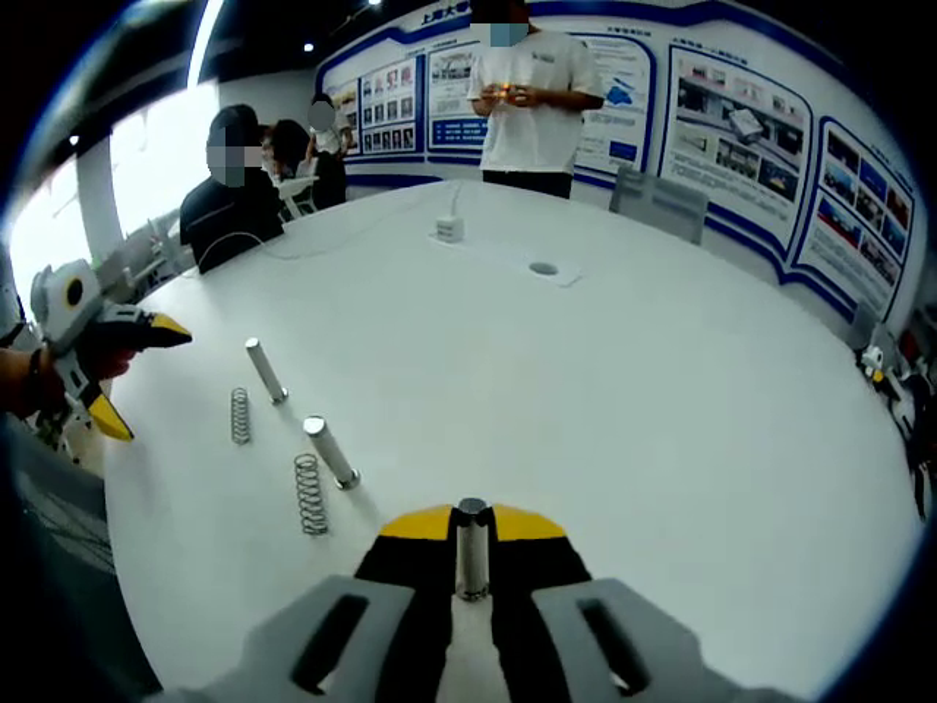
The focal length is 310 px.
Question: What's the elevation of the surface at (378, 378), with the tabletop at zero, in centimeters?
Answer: approximately 0.0 cm

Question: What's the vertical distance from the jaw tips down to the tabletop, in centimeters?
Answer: approximately 4.3 cm

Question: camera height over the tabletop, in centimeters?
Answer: approximately 17.2 cm

